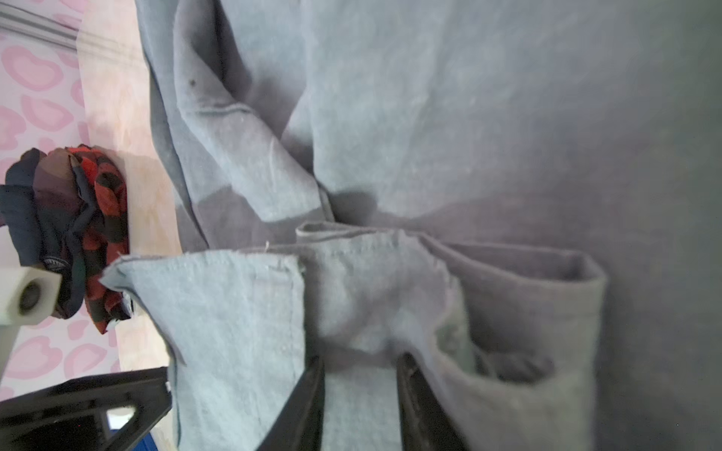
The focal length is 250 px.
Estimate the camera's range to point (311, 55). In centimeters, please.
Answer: 7.0 cm
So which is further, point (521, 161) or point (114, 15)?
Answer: point (114, 15)
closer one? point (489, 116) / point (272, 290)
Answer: point (489, 116)
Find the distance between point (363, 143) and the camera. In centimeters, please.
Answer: 7.9 cm
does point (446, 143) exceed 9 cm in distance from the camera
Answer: no
